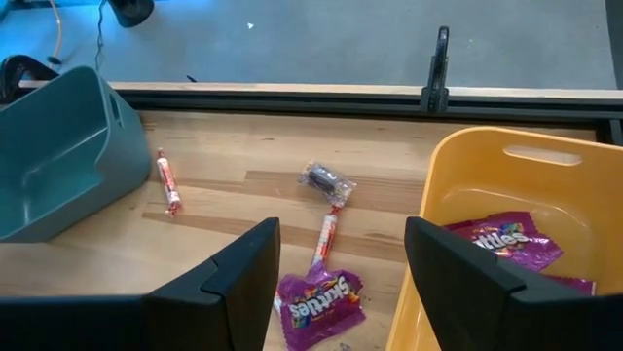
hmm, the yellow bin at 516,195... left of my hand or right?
Right

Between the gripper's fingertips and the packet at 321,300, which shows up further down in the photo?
The packet at 321,300

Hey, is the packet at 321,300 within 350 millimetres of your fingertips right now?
Yes

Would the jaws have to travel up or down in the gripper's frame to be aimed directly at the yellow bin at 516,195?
Down

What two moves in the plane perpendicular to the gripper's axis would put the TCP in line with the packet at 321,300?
Left by 0.8 centimetres, down by 13.1 centimetres

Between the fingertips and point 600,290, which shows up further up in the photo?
The fingertips

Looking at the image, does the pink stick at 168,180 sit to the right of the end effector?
No

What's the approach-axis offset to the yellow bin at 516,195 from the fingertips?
15.1 centimetres

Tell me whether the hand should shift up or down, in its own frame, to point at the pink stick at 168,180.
Down

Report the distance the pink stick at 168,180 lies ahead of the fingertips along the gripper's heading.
23.8 centimetres

